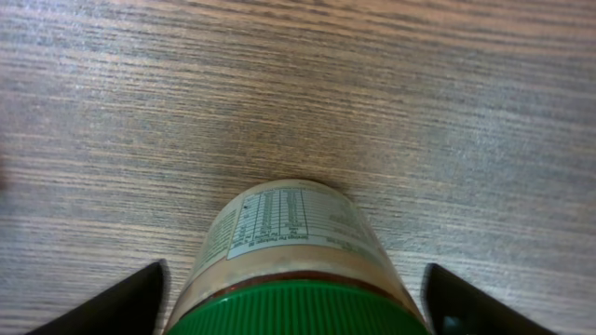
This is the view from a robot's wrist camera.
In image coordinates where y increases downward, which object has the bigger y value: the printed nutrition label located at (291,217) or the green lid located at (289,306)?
the green lid
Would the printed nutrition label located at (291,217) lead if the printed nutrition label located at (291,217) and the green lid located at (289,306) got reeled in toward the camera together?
no
